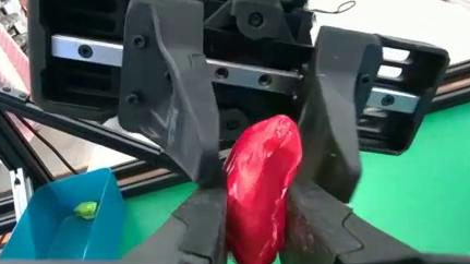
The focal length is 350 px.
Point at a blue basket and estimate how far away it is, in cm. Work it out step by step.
Location: (52, 235)
Opposite edges: (25, 213), (124, 214)
Span in pixels = sqrt((124 - 25)**2 + (214 - 213)**2) = 99 px
Physical span ~ 13.4 cm
Depth = focal length * physical span / span in pixels = 350 * 13.4 / 99 = 47.4 cm
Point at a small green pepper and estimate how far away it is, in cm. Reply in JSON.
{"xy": [86, 208], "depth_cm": 51.4}
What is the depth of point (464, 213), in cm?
35.2
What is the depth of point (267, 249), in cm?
8.5
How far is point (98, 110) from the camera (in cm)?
16.4
